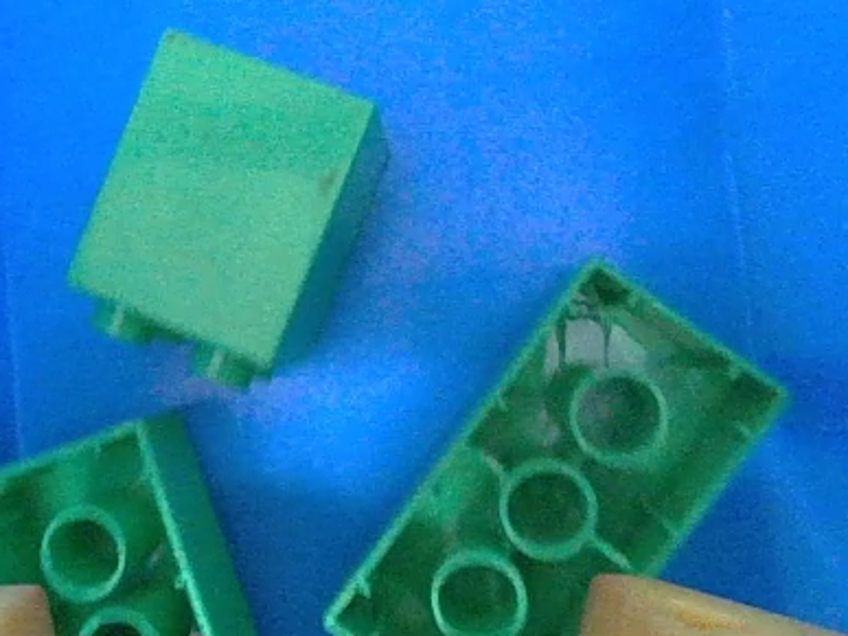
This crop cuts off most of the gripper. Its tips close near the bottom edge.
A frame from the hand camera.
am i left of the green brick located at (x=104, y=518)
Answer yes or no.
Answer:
no
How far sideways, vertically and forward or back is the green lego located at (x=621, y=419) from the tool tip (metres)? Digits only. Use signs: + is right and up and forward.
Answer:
(0.045, 0.003, 0.036)
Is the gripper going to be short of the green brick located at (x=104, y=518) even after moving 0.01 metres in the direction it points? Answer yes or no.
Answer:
yes
